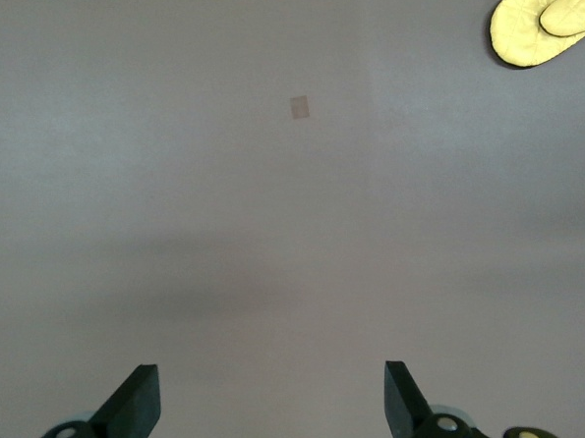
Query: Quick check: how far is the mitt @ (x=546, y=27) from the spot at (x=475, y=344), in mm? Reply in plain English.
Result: The spot at (x=475, y=344) lies at a distance from the mitt @ (x=546, y=27) of about 443 mm.
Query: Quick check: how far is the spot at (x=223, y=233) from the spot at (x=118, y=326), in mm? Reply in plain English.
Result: The spot at (x=118, y=326) lies at a distance from the spot at (x=223, y=233) of about 227 mm.
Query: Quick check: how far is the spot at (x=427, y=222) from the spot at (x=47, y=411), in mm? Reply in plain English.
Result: The spot at (x=47, y=411) lies at a distance from the spot at (x=427, y=222) of about 676 mm.
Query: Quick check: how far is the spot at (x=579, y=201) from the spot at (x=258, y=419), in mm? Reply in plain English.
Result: The spot at (x=258, y=419) lies at a distance from the spot at (x=579, y=201) of about 578 mm.
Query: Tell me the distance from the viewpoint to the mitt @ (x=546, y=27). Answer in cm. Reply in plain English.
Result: The mitt @ (x=546, y=27) sits 48.1 cm from the camera.
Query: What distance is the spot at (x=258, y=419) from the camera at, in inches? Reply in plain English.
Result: In this image, the depth of the spot at (x=258, y=419) is roughly 23.6 in.
